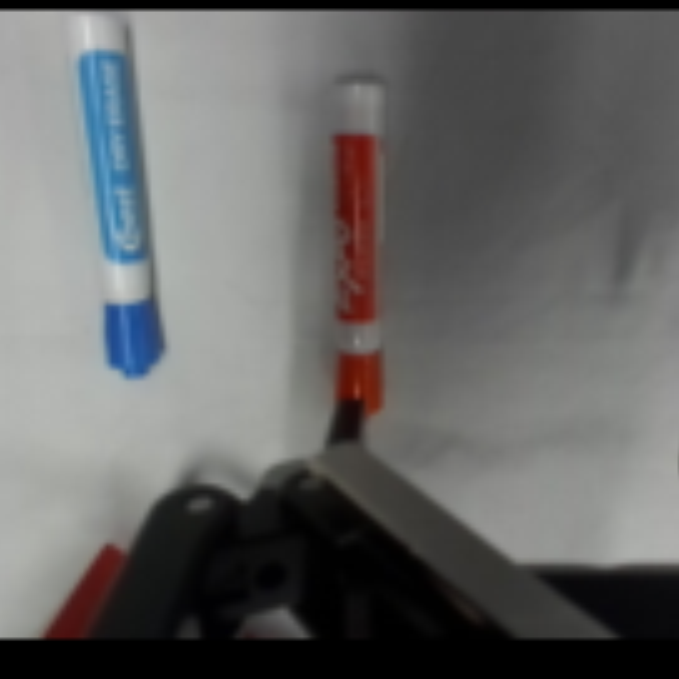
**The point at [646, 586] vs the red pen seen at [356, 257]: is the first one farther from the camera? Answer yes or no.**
No.

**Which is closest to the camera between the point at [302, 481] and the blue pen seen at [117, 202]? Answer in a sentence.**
The point at [302, 481] is the nearer one.

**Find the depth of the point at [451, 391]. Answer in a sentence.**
The camera is 0.24 m from the point at [451, 391].

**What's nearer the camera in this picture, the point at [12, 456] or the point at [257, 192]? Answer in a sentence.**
The point at [257, 192] is nearer.

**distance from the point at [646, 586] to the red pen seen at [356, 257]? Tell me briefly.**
Around 0.15 m, point to point.

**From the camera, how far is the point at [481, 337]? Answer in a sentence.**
I'd estimate 0.23 m.

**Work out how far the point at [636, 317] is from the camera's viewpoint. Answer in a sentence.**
It's about 0.22 m away.

